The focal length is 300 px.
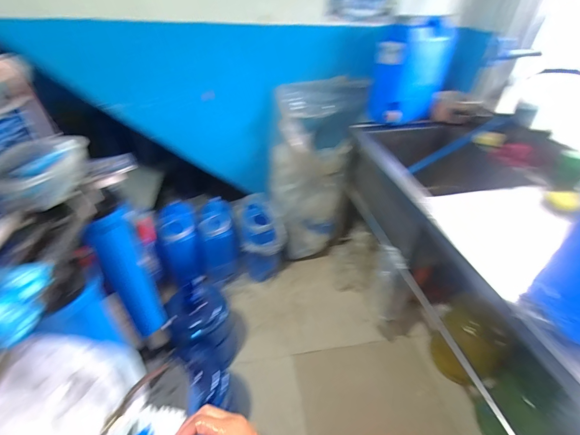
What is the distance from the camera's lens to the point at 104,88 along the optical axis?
4.224ft

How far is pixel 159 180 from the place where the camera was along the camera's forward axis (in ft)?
6.717

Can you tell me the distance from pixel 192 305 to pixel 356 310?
2.868 ft

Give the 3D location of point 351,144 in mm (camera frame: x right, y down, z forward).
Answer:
(291, -342, 1411)

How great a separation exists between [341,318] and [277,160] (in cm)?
89.0

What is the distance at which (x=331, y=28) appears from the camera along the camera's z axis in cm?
127.5

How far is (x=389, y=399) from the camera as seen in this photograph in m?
1.306

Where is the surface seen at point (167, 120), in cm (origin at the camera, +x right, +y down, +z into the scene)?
(-60.5, -48.1, 148.2)

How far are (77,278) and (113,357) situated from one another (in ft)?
0.531

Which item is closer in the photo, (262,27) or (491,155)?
(491,155)

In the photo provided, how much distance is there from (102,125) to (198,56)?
2.595 ft

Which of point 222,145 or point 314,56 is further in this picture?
point 222,145

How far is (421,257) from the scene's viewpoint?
1.492m

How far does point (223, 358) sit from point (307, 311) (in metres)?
0.510

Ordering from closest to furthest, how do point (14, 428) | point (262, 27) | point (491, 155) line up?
point (14, 428), point (491, 155), point (262, 27)

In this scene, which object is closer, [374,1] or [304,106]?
[374,1]

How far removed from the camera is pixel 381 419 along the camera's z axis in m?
1.262

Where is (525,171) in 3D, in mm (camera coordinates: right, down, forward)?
(886, -172, 1127)

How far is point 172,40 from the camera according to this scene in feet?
4.235

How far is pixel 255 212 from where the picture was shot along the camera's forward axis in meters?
1.581

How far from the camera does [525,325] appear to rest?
0.601 meters

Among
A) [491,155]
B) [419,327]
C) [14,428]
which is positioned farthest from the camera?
[419,327]

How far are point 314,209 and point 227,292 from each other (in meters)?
0.639
